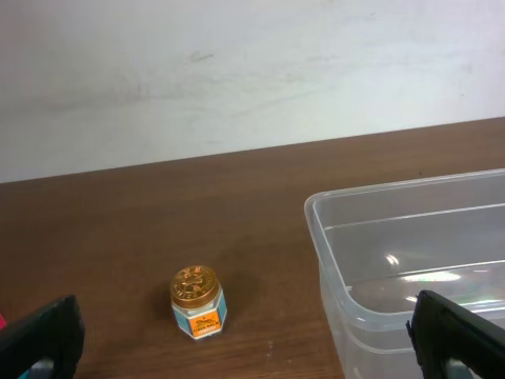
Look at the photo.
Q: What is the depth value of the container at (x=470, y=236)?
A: Depth: 33.1cm.
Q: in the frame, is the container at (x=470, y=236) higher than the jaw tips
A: Yes.
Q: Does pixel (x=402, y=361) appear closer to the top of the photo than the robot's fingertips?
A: No.
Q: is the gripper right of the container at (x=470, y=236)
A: No
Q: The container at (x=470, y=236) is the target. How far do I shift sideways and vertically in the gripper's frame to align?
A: The gripper should go 21.6cm right and 11.4cm down.
